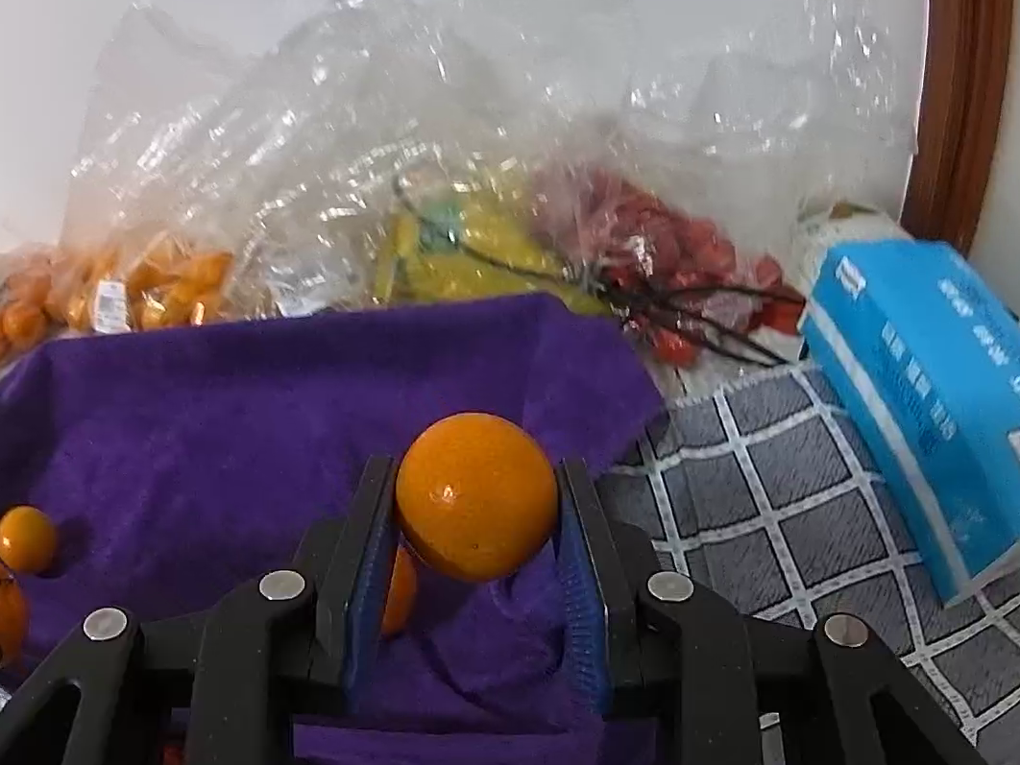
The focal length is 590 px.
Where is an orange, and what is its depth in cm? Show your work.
Position in the image: (473, 483)
Edge pixels: (416, 438), (532, 554)
Size in pixels = √((532 − 416)² + (554 − 438)²) = 164 px
Real size ≈ 3.0 cm
Depth = focal length × real size / size in pixels = 590 × 3.0 / 164 = 10.8 cm
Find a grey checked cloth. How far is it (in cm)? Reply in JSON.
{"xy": [809, 521], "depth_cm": 19.6}
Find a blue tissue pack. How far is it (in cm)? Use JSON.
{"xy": [969, 457], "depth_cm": 14.7}
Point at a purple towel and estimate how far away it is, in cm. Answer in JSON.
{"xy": [184, 457], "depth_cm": 27.4}
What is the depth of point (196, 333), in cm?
30.5
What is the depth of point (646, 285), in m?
0.29
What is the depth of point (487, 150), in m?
0.28
